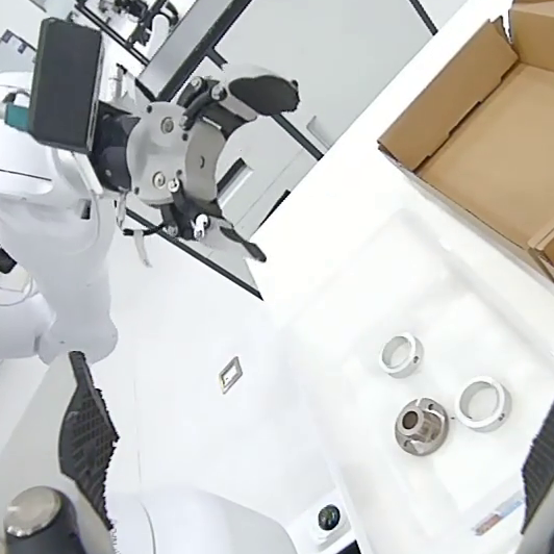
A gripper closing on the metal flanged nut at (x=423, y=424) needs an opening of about 5.6 centimeters.
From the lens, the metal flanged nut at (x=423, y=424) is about 46.1 centimeters away.
